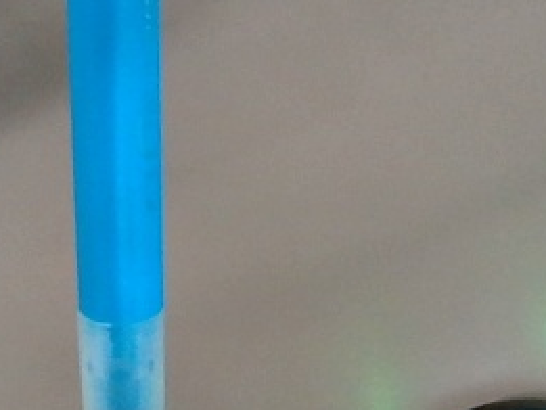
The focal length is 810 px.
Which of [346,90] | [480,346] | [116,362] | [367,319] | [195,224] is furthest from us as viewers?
[480,346]

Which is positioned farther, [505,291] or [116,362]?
[505,291]

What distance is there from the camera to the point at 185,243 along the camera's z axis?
17.38 inches

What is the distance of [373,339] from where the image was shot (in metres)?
0.531

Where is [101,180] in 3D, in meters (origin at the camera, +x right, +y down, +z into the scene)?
(-0.028, -0.004, 0.128)

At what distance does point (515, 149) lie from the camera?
428mm

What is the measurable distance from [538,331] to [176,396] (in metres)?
0.243

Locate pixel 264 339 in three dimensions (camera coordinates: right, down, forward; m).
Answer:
(-0.006, 0.085, 0.515)

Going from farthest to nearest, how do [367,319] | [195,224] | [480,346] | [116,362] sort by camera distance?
[480,346] > [367,319] > [195,224] > [116,362]

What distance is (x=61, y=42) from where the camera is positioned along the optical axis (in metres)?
0.340

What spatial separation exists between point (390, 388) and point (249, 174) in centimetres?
23.7

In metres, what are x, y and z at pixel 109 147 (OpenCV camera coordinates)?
(-0.026, -0.009, 0.126)

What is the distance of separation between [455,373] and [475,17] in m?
0.290

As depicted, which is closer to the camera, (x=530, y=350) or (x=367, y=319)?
(x=367, y=319)

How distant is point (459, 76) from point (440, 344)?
0.220 m

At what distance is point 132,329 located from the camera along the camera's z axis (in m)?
0.135

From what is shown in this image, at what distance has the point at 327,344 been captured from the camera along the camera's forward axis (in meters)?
0.528

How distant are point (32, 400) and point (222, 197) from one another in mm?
219

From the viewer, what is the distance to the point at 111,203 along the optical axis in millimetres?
128

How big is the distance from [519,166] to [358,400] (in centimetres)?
22.6

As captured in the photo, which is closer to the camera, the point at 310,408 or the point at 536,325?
the point at 536,325

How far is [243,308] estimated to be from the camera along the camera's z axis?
19.24 inches

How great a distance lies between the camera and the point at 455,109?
1.321 ft
